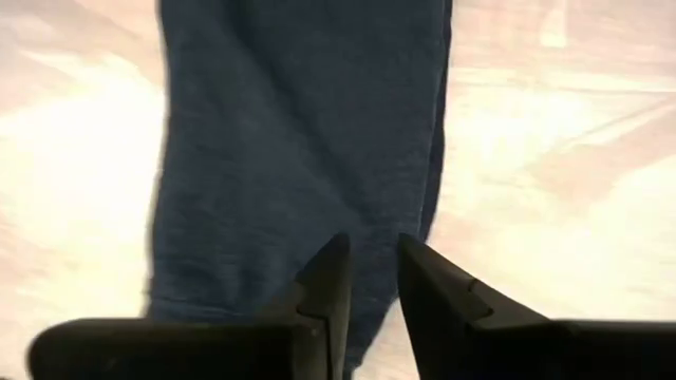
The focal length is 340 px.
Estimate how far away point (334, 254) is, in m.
0.087
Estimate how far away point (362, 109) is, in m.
0.195
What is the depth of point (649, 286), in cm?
16.8
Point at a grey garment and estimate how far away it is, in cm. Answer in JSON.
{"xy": [308, 77], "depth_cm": 19.9}
